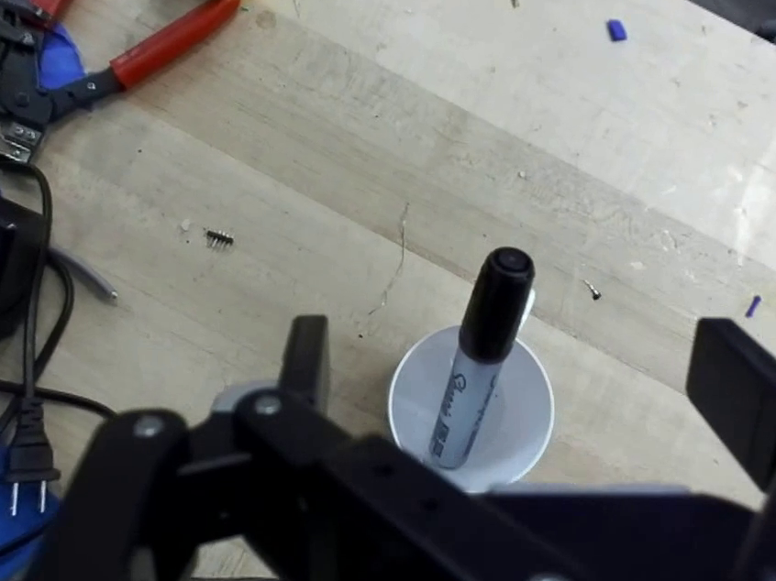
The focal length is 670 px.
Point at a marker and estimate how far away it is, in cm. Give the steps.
Position in the image: (489, 328)
Opposite edges: (457, 350), (501, 365)
Size in pixels = √((501 − 457)² + (365 − 350)²) = 46 px
True size ≈ 1.9 cm
Depth = focal length × true size / size in pixels = 670 × 1.9 / 46 = 27.7 cm
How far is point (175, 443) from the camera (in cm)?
10.4
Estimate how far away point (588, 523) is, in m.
0.091
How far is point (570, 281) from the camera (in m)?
0.388
